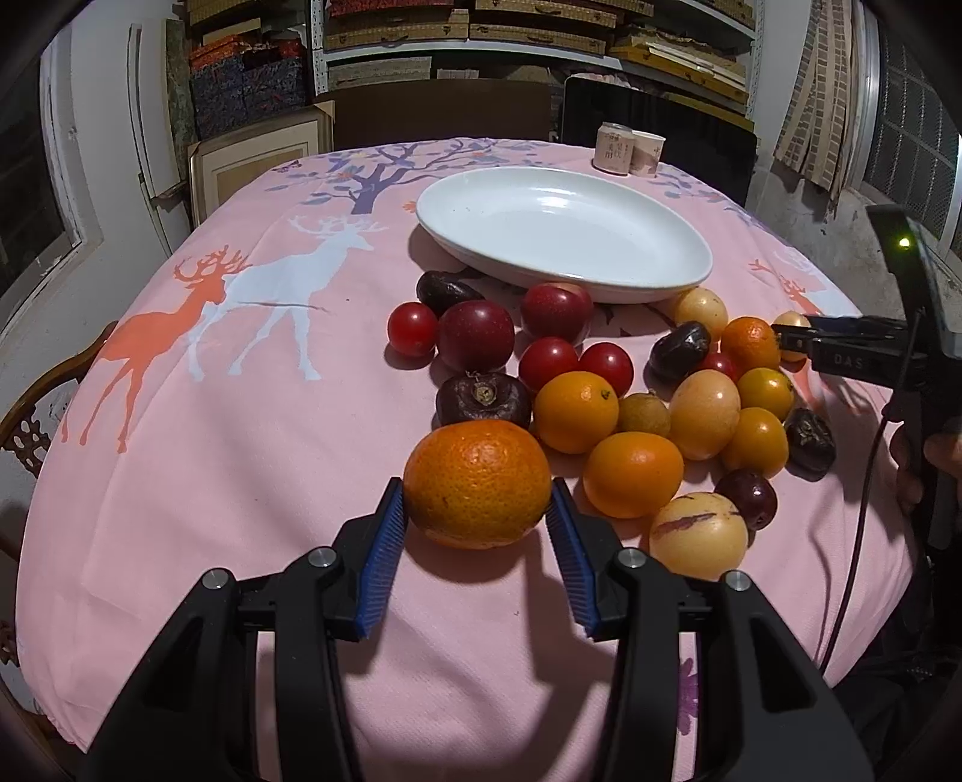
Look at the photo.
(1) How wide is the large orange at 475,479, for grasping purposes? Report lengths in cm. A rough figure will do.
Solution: 4 centimetres
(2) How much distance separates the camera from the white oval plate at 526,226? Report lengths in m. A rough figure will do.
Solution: 0.31 metres
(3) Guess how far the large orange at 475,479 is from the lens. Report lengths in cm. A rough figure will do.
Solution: 10 centimetres
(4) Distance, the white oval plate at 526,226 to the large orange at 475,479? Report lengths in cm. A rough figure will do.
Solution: 28 centimetres
